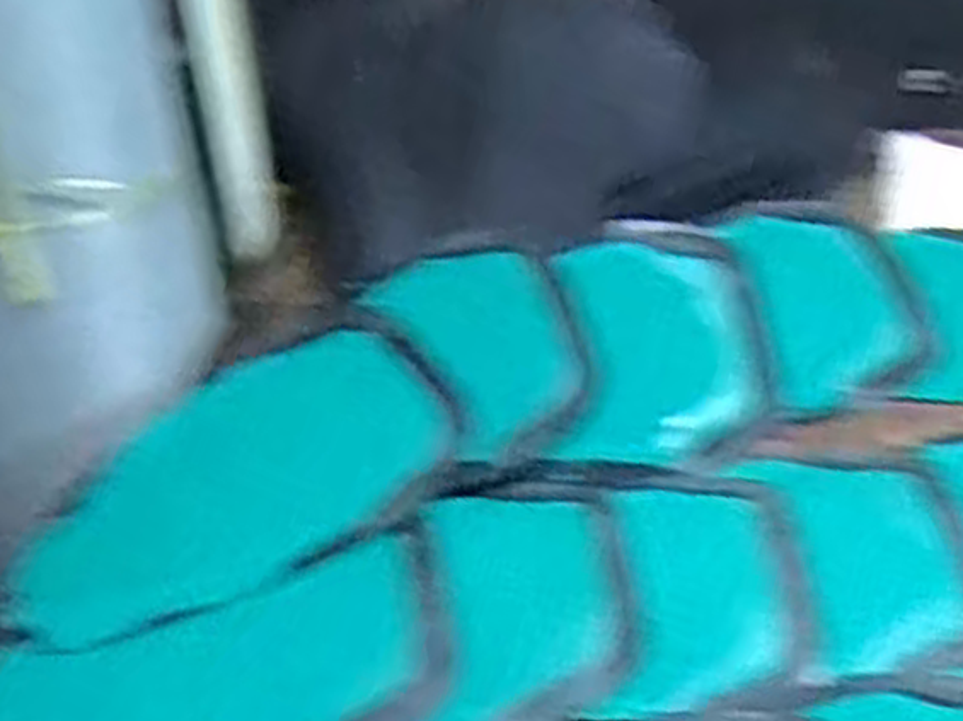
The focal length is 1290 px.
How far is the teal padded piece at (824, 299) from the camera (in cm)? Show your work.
Edges: (762, 213), (834, 403)
Physical span ~ 8.2 cm
Span in pixels = sqrt((834 - 762)**2 + (403 - 213)**2) = 203 px
Depth = focal length * physical span / span in pixels = 1290 * 8.2 / 203 = 52.1 cm
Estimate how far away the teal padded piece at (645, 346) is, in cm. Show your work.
Edges: (656, 230), (656, 464)
Physical span ~ 9.1 cm
Span in pixels = 464 - 230 = 234 px
Depth = focal length * physical span / span in pixels = 1290 * 9.1 / 234 = 50.2 cm
